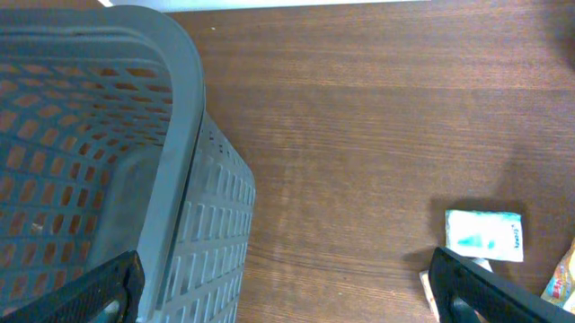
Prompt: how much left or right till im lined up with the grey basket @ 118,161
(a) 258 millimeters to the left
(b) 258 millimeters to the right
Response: a

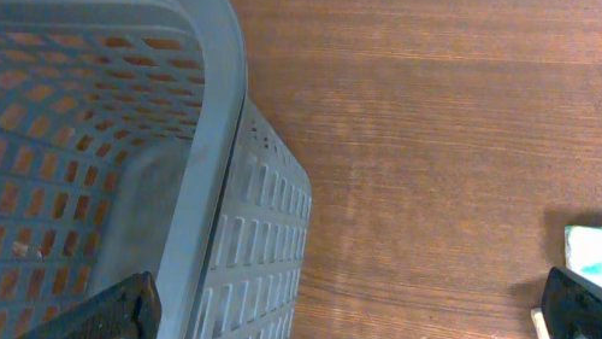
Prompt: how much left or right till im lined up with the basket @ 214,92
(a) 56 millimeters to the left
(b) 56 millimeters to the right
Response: a

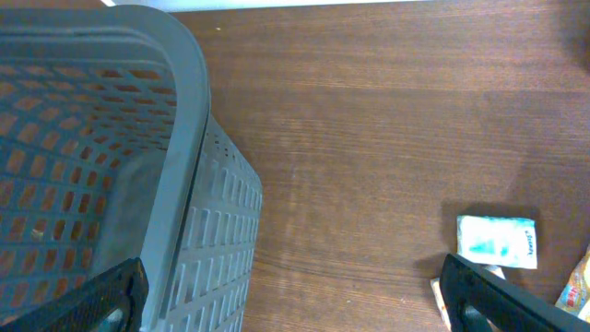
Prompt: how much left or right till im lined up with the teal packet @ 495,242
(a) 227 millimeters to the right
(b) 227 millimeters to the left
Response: a

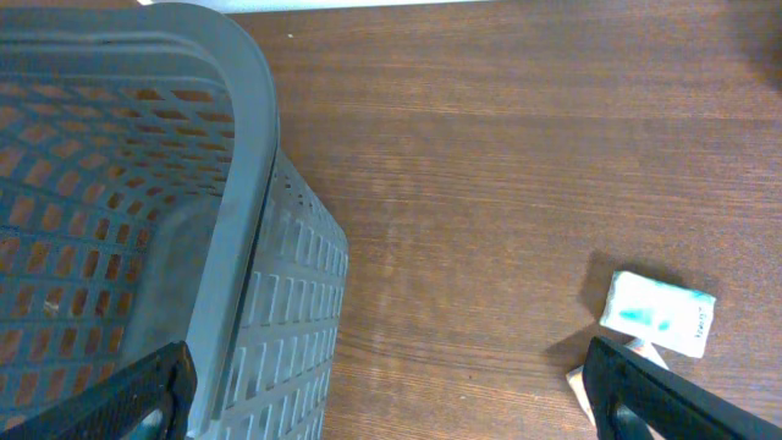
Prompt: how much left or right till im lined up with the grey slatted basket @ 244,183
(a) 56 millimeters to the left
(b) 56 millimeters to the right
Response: a

